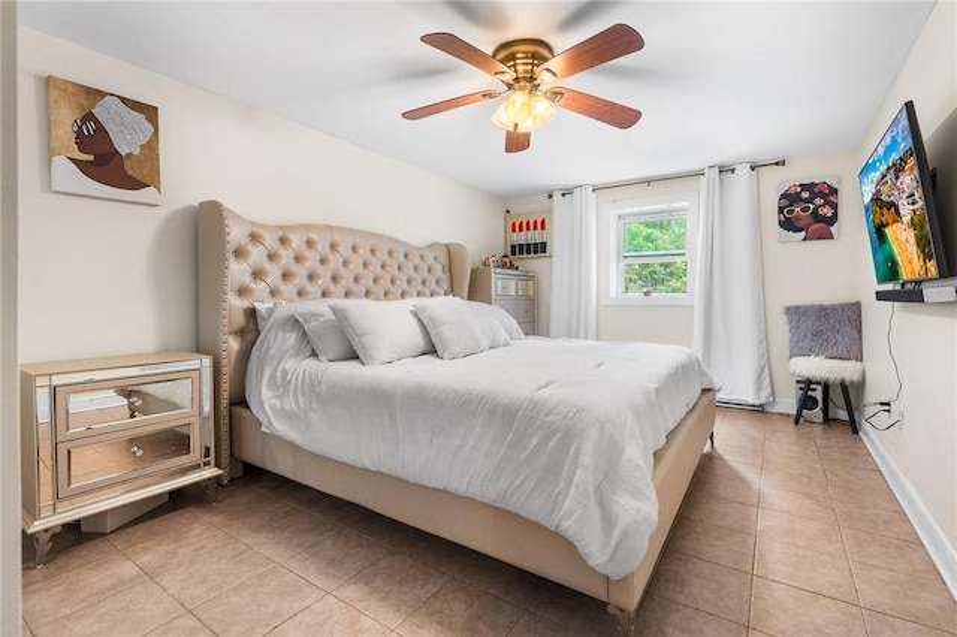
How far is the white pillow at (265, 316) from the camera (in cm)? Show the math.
Edges: (282, 302), (259, 332)
Real size: about 21.9 cm
Apparent size = sqrt((282 - 259)^2 + (332 - 302)^2) = 38 px
Focal length: about 440 px
Depth = focal length * real size / apparent size = 440 * 21.9 / 38 = 253.6 cm
